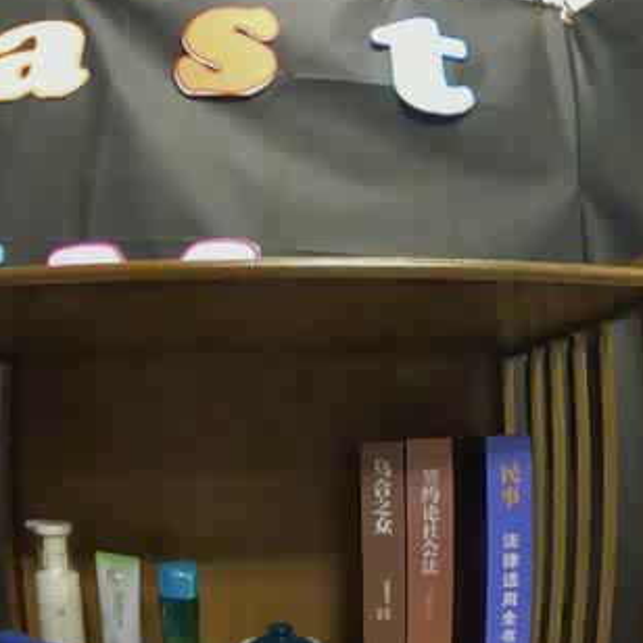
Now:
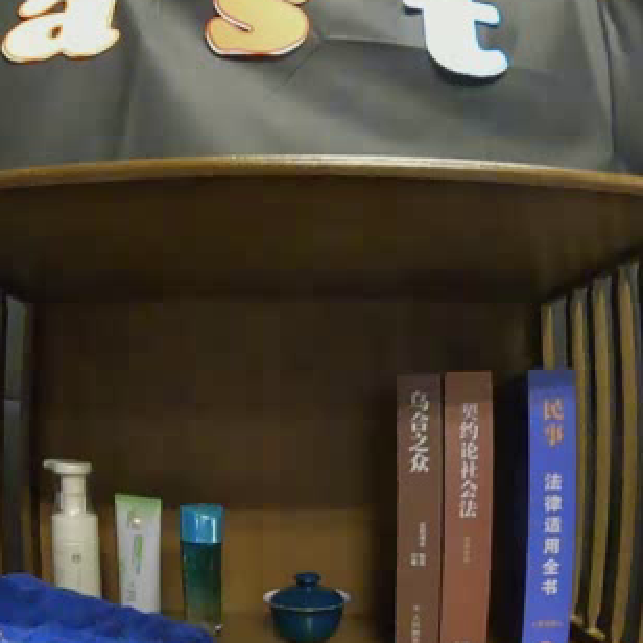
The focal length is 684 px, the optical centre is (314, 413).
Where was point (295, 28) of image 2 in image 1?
[263, 67]
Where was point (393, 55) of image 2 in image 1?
[361, 93]
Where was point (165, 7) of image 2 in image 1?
[134, 44]
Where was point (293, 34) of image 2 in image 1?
[261, 73]
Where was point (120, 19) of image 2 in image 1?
[89, 58]
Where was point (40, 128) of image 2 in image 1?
[11, 170]
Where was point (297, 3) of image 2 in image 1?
[265, 40]
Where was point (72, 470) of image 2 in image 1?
[53, 531]
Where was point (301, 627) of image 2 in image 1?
out of view
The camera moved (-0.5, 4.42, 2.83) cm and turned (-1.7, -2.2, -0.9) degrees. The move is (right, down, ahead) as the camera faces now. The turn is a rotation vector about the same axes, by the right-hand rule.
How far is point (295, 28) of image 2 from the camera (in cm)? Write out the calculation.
Match in image 1: (263, 67)
Lens distortion: too large to triangulate
Estimated depth ≈ 117.1 cm
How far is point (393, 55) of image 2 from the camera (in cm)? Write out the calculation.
Match in image 1: (361, 93)
Lens distortion: too large to triangulate
Estimated depth ≈ 118.5 cm
